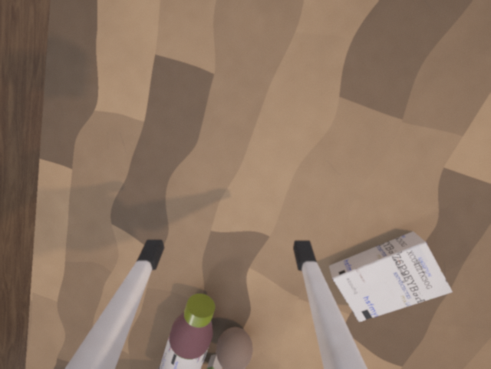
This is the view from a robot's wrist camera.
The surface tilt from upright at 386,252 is 1°.
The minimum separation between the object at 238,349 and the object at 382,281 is 11.2 cm.
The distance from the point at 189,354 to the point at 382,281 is 19.7 cm.
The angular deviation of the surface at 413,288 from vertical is 90°.
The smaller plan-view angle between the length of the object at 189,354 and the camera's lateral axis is 72°.
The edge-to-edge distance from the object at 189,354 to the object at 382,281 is 12.4 cm.
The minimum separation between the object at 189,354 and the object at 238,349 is 0.7 cm.
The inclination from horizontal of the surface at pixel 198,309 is 90°.
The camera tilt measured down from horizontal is 72°.
